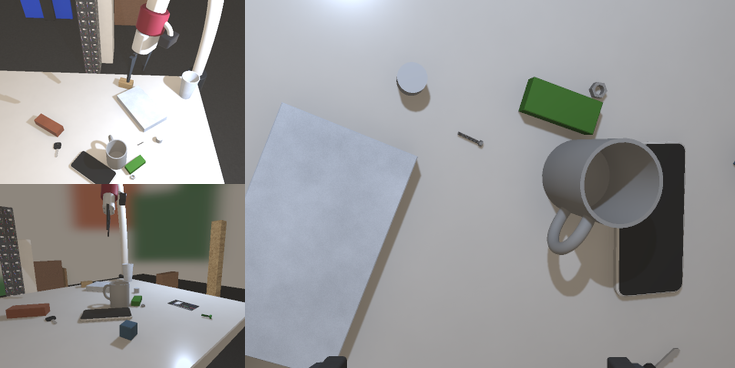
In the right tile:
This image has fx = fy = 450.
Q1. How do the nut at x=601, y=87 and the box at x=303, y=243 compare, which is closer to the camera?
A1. box

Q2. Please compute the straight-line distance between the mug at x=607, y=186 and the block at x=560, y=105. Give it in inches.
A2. 3.5

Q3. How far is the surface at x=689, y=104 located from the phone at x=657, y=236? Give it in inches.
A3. 5.0

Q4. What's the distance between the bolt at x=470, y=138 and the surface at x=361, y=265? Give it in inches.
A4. 5.4

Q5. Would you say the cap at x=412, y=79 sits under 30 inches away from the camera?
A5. Yes

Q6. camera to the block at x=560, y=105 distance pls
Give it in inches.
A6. 15.2

